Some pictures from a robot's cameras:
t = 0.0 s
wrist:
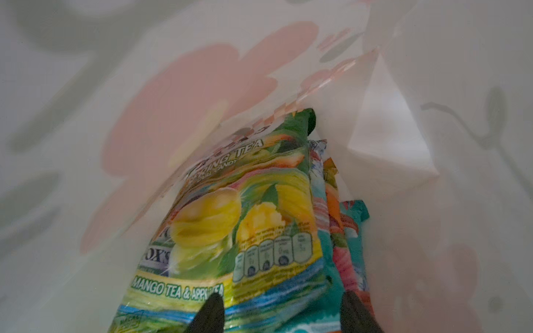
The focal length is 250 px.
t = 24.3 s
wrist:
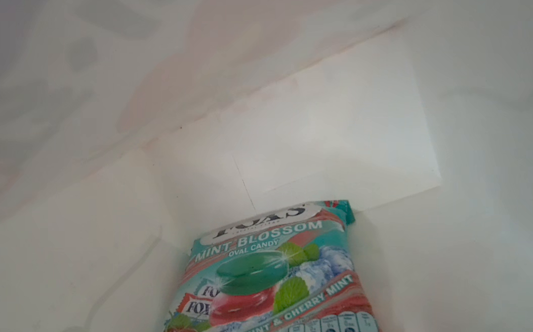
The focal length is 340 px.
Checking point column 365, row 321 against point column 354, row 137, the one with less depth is point column 365, row 321.
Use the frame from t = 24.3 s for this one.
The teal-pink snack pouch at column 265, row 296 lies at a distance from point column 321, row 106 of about 13.9cm.
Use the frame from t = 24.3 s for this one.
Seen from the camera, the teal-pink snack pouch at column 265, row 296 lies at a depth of 20.3cm.
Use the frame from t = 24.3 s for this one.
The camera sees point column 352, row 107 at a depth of 26.9cm.
